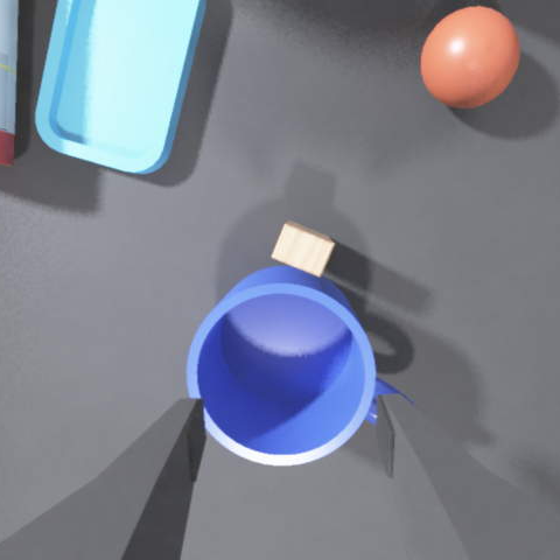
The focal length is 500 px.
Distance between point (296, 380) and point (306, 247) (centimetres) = 9.0
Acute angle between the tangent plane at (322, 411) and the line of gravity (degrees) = 0
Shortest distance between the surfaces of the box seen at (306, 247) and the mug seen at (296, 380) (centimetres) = 0.4
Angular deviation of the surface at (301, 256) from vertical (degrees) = 90
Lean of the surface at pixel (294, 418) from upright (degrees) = 0
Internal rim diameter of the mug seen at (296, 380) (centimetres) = 7.0
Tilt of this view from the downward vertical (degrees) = 9
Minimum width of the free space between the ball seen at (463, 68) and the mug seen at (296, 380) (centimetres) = 10.1
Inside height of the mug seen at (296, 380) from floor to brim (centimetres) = 5.9
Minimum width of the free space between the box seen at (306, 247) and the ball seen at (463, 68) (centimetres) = 8.3
